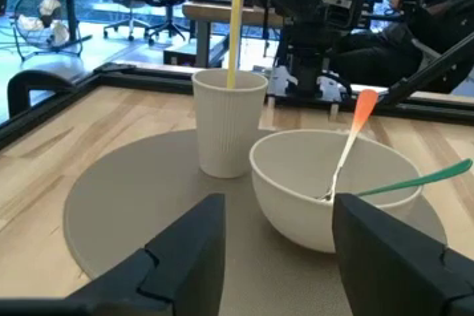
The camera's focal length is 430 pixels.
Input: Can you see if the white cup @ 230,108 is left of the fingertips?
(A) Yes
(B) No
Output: (A)
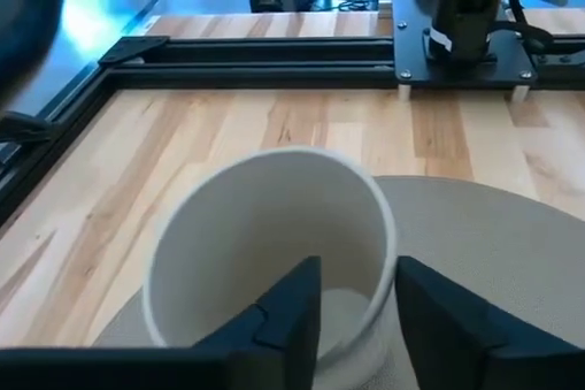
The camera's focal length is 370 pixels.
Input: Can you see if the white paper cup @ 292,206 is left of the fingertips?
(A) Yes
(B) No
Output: (A)
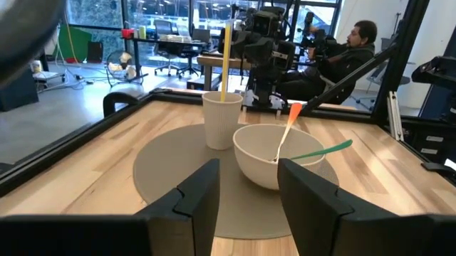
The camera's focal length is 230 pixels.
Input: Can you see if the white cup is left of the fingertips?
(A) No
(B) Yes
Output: (B)
